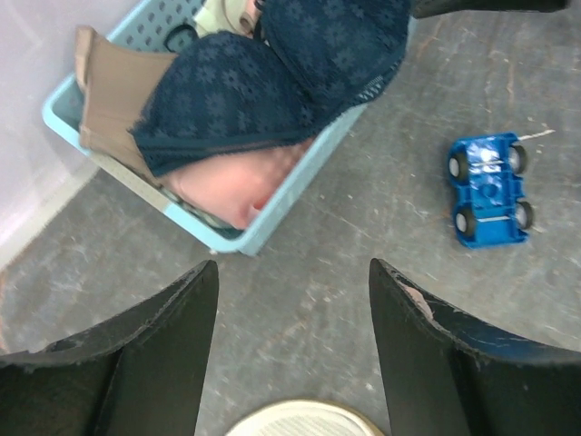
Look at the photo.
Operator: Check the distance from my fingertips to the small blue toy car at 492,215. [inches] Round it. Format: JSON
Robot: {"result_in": 10}
